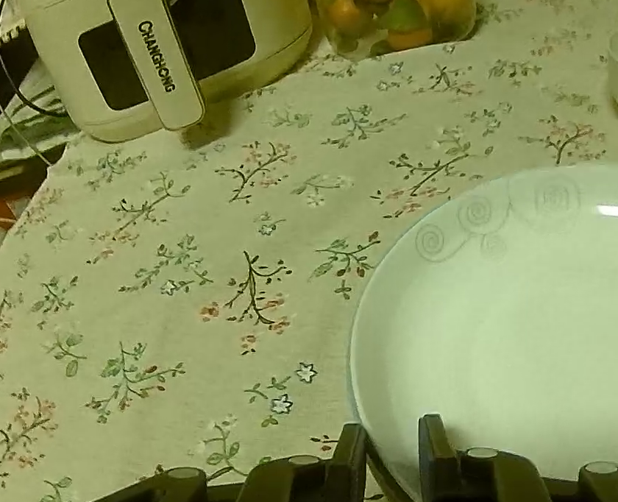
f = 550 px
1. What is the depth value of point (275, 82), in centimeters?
45.2 centimeters.
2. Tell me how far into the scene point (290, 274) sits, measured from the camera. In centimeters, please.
28.5 centimeters.
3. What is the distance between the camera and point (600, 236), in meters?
0.203 meters.
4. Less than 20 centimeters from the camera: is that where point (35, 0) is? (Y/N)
N.
